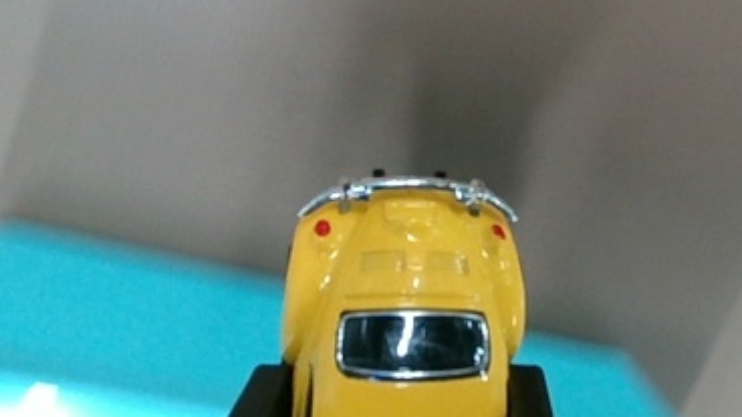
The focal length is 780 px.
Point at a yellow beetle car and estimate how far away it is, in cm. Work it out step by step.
Position in the image: (406, 287)
Edge pixels: (293, 379), (504, 386)
Size in pixels = sqrt((504 - 293)^2 + (386 - 379)^2) = 211 px
Real size ≈ 3.9 cm
Depth = focal length * real size / size in pixels = 780 * 3.9 / 211 = 14.4 cm
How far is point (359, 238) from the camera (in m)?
0.147
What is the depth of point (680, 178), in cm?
35.7
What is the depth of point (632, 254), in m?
0.367
